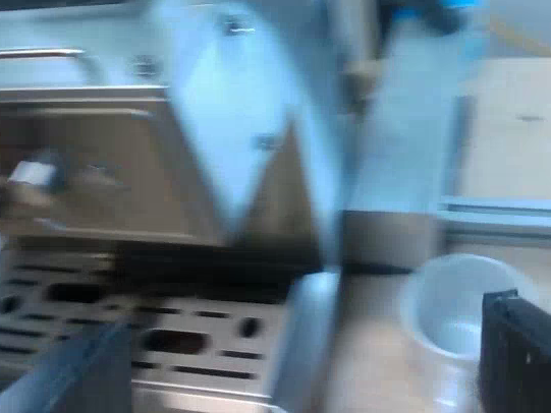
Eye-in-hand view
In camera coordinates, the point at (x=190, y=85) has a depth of 25.1 centimeters.
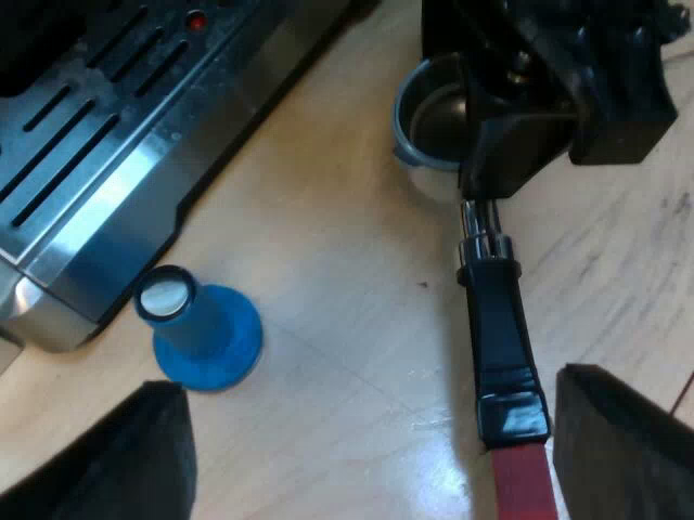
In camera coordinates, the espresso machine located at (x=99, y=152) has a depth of 29.6 centimeters.
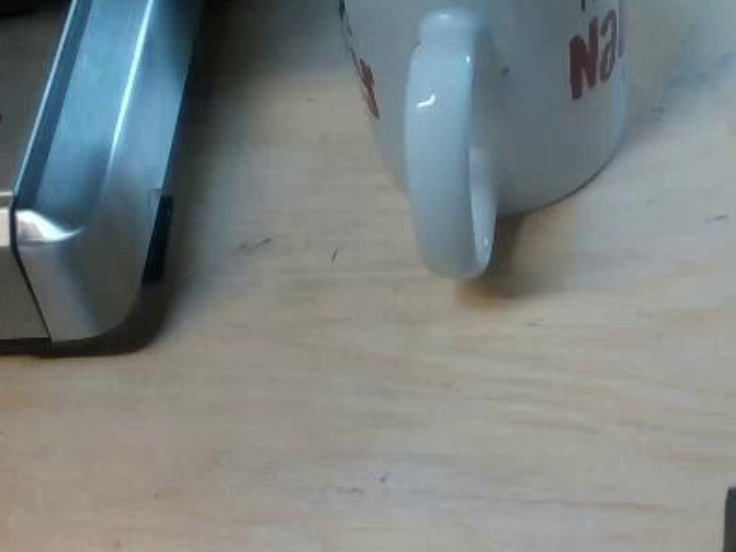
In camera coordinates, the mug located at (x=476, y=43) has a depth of 28.9 centimeters.
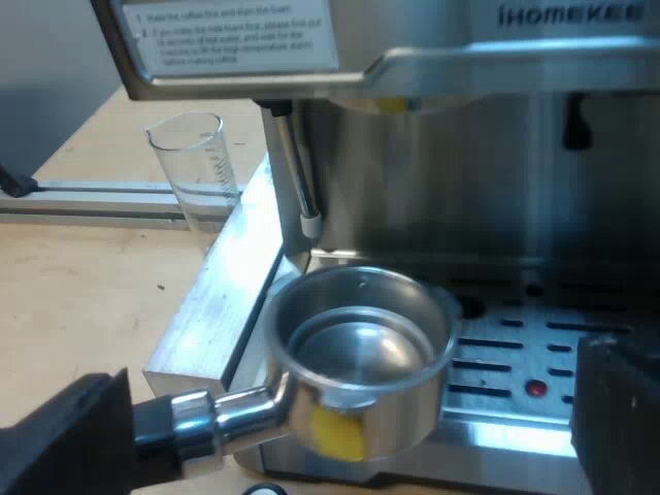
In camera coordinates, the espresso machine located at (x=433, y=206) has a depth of 37.7 centimeters.
